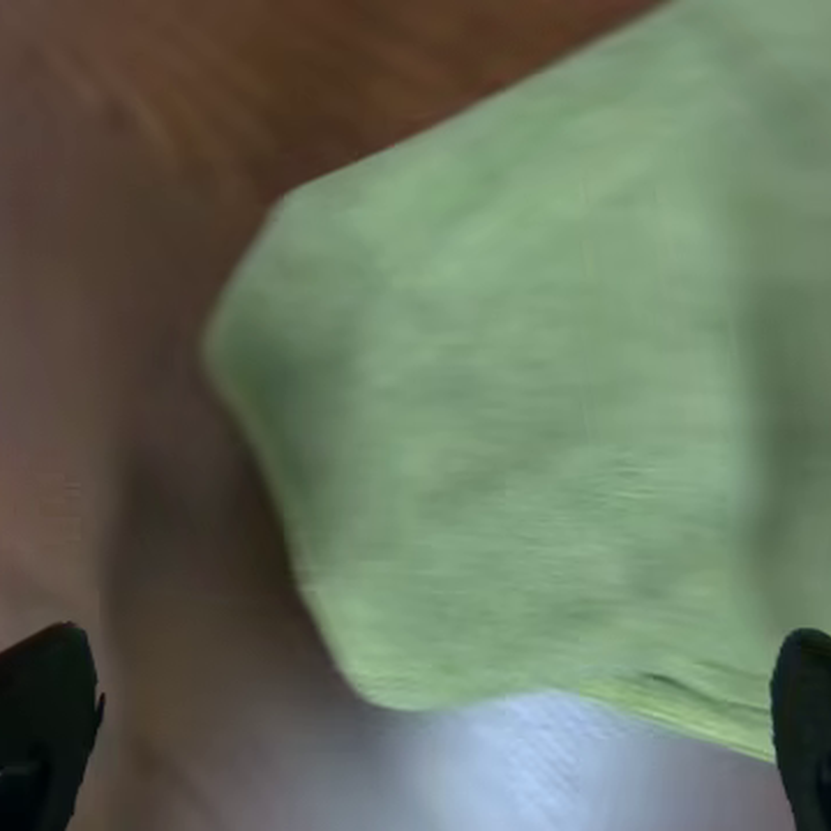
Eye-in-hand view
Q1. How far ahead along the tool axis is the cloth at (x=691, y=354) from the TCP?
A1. 0.085 m

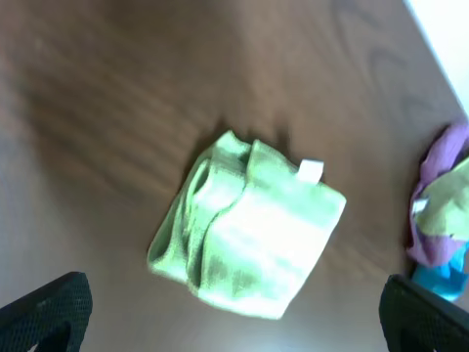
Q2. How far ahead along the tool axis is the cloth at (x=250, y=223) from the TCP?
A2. 0.128 m

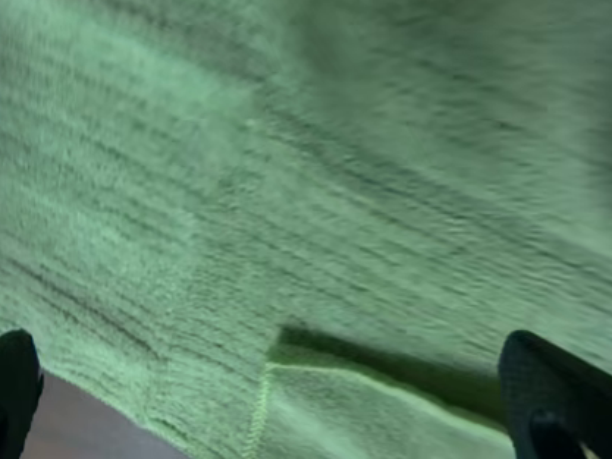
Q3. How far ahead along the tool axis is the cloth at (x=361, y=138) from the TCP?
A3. 0.063 m

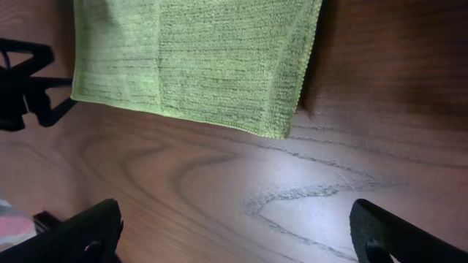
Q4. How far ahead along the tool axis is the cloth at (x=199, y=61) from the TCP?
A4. 0.136 m

